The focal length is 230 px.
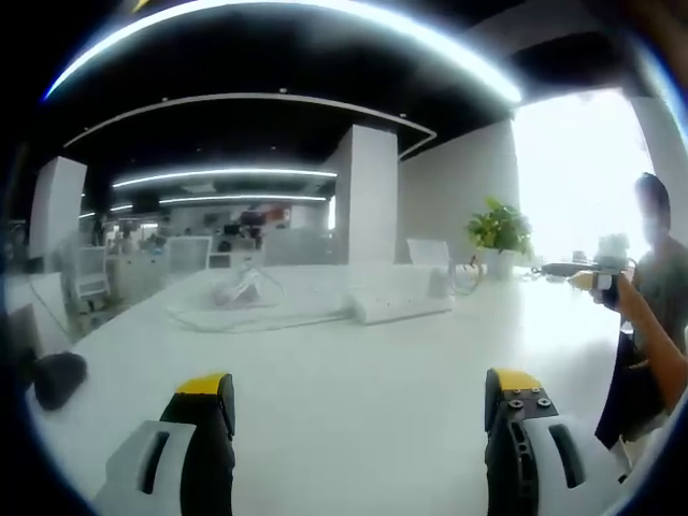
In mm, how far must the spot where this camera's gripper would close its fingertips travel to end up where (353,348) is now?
151

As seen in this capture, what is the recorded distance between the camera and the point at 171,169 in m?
2.922

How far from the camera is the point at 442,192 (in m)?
2.528

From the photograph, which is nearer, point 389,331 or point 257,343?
point 257,343

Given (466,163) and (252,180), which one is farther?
(252,180)

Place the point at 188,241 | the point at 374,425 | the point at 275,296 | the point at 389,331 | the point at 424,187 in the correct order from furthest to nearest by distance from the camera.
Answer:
the point at 424,187 > the point at 188,241 > the point at 275,296 > the point at 389,331 > the point at 374,425

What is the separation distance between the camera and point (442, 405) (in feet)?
0.512

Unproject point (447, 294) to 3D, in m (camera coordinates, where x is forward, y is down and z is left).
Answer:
(0.412, 0.049, -0.185)

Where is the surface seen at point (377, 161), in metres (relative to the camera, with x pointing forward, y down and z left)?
(2.760, -1.406, -0.340)

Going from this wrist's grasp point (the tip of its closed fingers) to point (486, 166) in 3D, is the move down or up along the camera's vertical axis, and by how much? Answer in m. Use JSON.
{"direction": "up", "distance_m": 1.114}

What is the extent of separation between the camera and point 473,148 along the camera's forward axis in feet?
6.553

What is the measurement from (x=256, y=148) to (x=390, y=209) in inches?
93.71

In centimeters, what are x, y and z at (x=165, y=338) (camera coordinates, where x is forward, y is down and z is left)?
(22.9, 9.8, 26.4)

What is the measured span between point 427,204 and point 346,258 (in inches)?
50.09

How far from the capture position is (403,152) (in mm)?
2926

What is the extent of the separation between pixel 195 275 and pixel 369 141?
2722 mm

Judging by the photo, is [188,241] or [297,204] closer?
[188,241]

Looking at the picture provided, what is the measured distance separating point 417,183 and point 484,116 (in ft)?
4.474

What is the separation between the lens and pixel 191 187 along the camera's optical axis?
3286 millimetres

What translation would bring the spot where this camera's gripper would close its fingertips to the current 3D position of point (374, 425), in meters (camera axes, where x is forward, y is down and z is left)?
(0.015, 0.066, -0.019)

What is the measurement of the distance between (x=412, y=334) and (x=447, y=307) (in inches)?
5.06

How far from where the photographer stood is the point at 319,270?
942mm

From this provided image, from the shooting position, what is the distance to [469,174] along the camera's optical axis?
83.63 inches

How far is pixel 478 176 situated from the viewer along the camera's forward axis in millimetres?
2006

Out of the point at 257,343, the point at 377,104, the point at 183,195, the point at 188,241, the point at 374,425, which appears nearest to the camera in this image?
the point at 374,425

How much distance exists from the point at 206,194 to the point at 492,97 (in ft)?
14.960

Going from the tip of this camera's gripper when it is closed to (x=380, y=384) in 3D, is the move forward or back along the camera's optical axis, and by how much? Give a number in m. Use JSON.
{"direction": "forward", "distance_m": 0.070}
